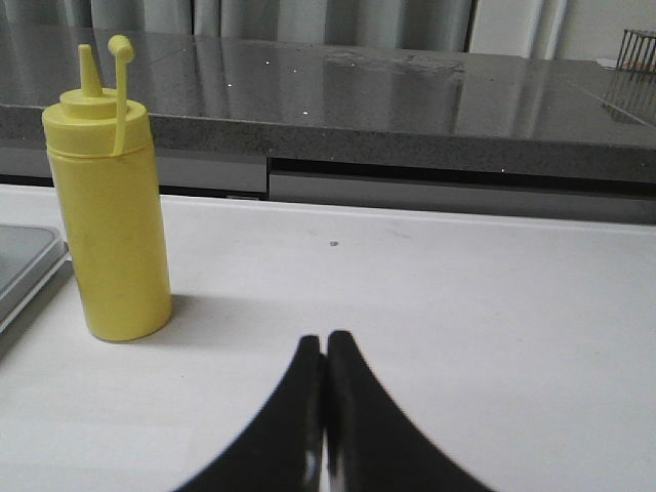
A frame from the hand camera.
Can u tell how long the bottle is 199 millimetres.
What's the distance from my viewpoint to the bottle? 318 millimetres.
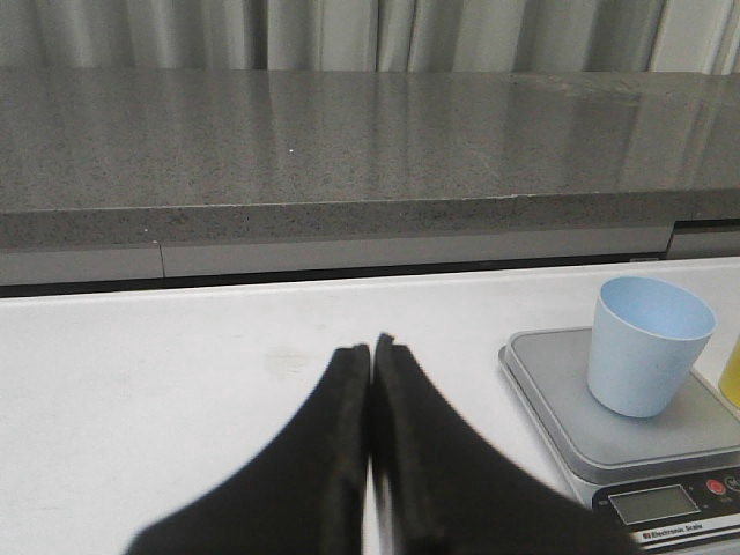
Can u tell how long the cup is 101 millimetres.
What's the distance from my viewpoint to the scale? 407 millimetres.
